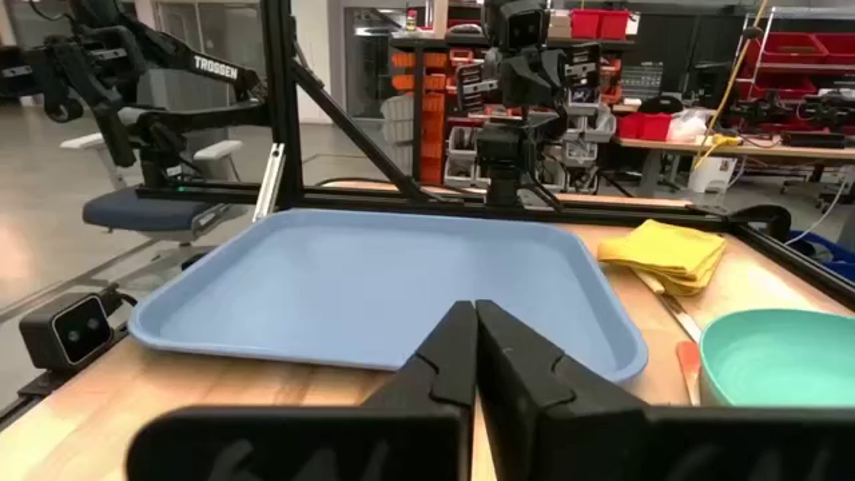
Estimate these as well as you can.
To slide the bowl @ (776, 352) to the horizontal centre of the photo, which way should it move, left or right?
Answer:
left
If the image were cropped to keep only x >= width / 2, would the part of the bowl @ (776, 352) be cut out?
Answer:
no
